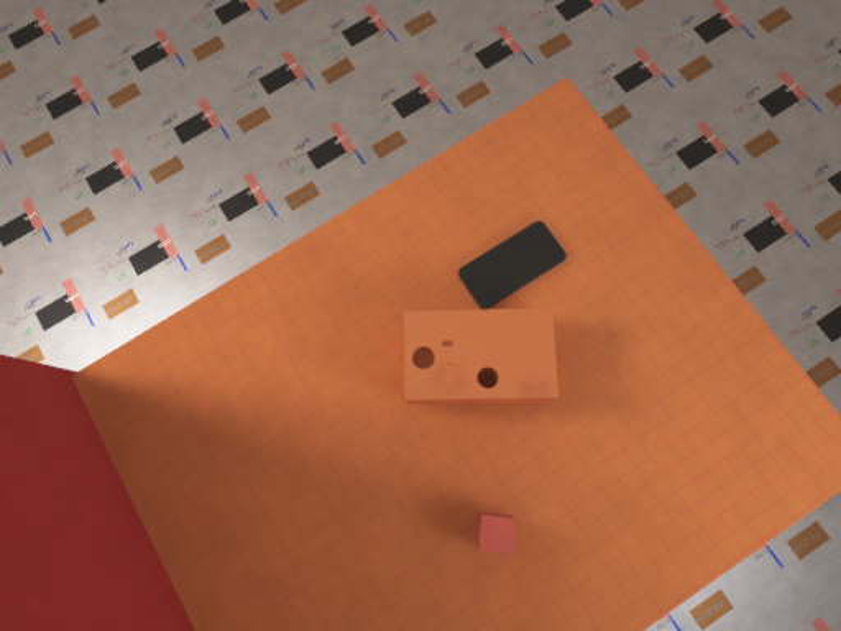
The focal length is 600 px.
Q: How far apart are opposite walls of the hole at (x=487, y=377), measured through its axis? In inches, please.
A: 1
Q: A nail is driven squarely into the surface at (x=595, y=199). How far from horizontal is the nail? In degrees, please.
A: 90
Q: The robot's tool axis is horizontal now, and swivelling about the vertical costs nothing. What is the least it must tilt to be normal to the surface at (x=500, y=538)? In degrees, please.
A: 90
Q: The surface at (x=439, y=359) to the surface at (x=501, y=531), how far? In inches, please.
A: 9
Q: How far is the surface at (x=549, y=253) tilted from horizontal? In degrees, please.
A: 0
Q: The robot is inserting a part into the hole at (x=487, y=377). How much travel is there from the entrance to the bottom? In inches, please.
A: 2
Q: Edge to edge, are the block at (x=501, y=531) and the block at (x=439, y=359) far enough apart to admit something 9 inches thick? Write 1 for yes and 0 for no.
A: 0
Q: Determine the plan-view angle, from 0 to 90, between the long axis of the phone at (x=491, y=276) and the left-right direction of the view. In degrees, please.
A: 32
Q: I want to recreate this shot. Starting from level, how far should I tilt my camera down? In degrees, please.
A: 77
